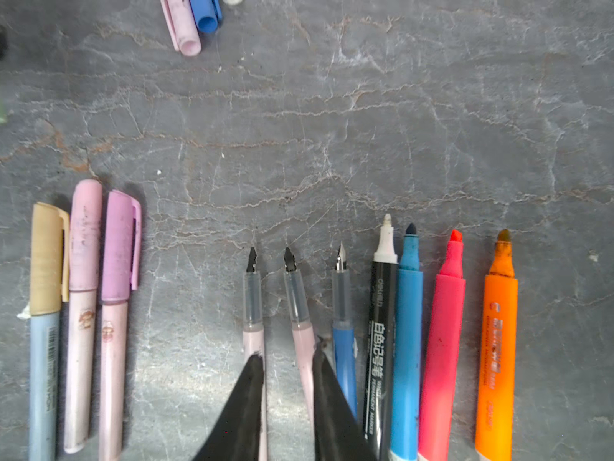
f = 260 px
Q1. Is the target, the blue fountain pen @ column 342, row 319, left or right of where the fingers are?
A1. right

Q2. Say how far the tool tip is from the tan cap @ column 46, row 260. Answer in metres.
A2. about 0.143 m

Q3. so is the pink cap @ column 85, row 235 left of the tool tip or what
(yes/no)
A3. yes

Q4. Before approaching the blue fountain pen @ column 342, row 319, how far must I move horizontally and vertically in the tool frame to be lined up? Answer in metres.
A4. 0.033 m right, then 0.023 m down

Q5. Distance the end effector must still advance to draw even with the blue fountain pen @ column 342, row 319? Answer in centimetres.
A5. about 4.7 cm

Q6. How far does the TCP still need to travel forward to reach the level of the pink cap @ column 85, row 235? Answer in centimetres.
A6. about 6.2 cm

